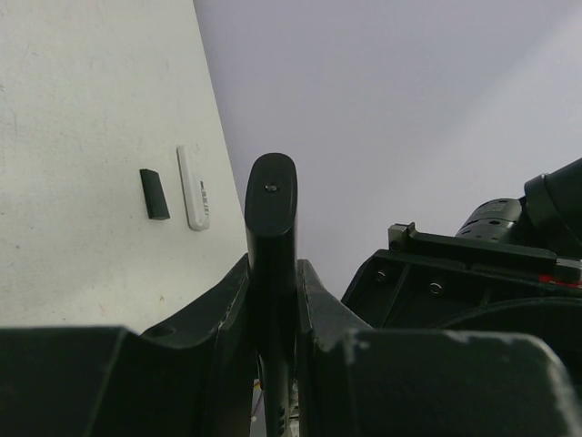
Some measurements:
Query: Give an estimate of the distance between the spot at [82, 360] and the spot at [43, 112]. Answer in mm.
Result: 346 mm
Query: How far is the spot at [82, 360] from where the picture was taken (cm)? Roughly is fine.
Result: 3 cm
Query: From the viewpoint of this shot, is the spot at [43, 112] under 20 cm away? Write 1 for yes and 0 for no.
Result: 0
